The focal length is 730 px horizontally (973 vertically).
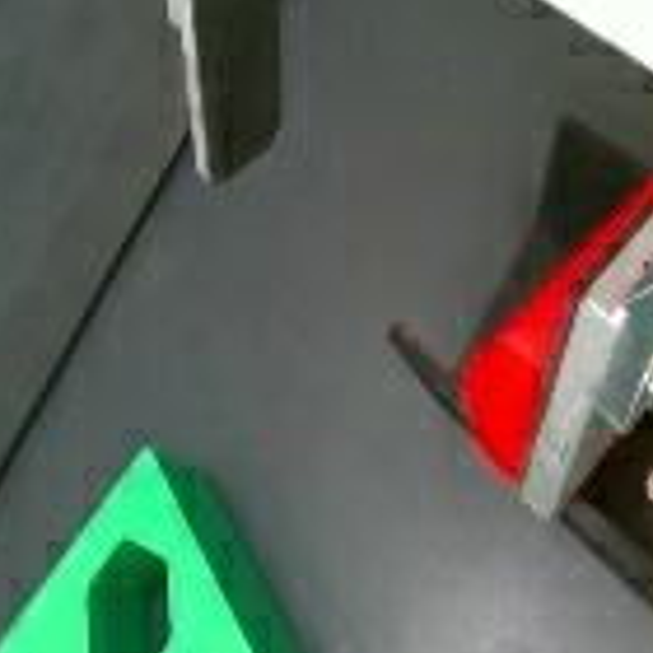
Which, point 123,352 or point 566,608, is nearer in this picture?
point 566,608

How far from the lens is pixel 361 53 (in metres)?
0.42

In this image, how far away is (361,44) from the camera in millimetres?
425

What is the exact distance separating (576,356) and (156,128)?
37.7cm

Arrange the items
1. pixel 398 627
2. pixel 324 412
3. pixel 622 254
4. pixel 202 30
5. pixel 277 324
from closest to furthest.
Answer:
pixel 622 254
pixel 202 30
pixel 398 627
pixel 324 412
pixel 277 324

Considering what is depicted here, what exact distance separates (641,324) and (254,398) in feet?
1.01

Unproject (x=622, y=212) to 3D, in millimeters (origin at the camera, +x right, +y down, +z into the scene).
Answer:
(112, -32, 280)

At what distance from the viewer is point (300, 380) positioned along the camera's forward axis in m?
0.39

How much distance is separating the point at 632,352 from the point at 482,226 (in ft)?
0.88

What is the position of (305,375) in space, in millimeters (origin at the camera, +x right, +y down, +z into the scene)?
(-11, 20, 385)

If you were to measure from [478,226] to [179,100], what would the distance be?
19.3cm

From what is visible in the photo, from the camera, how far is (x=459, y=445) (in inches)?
13.43

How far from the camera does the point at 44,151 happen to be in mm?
435

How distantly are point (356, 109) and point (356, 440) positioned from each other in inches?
5.57

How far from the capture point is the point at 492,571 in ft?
1.05

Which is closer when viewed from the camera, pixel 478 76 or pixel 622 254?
pixel 622 254

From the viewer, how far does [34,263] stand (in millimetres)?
442

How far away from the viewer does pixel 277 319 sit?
1.319ft

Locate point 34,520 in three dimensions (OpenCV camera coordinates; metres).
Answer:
(-0.178, 0.089, 0.440)

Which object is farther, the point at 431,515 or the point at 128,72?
the point at 128,72

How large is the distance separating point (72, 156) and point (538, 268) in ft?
0.89

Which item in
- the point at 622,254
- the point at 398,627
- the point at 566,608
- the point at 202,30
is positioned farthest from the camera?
the point at 398,627

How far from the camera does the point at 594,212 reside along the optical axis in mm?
320
